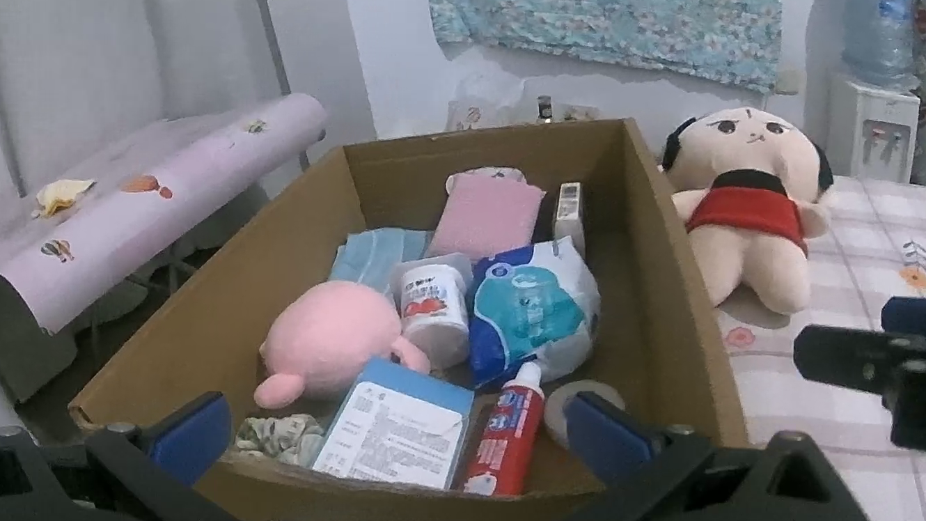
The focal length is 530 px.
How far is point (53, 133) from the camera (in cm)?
104.4
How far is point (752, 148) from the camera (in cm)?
32.8
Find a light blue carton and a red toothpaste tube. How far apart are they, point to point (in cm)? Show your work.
Light blue carton: pixel (395, 434), depth ≈ 27.1 cm
Red toothpaste tube: pixel (505, 434), depth ≈ 26.6 cm
Difference across the image ≈ 5.7 cm
Depth difference = 27.1 - 26.6 = 0.5 cm
Straight-line distance = sqrt(difference across the image^2 + depth difference^2) = sqrt(5.7^2 + 0.5^2) = 5.7 cm
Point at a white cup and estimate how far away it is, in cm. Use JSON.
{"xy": [433, 308], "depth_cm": 33.9}
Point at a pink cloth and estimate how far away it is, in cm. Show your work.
Pixel: (484, 217)
Opposite edges: (444, 204), (534, 229)
Size in pixels = sqrt((534 - 444)^2 + (229 - 204)^2) = 93 px
Real size ≈ 7.8 cm
Depth = focal length * real size / size in pixels = 530 * 7.8 / 93 = 44.5 cm
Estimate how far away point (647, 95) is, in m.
1.569
